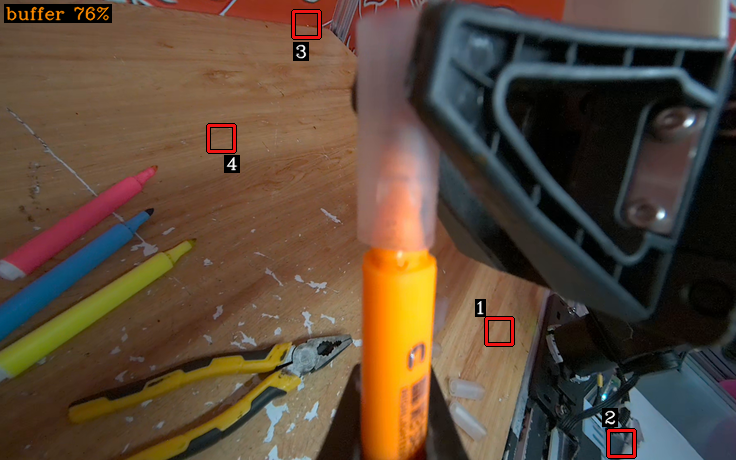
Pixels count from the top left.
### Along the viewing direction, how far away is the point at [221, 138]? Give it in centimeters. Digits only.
34.5

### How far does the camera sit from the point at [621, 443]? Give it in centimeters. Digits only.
34.6

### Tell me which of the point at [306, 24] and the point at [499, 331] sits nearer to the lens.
point at [499, 331]

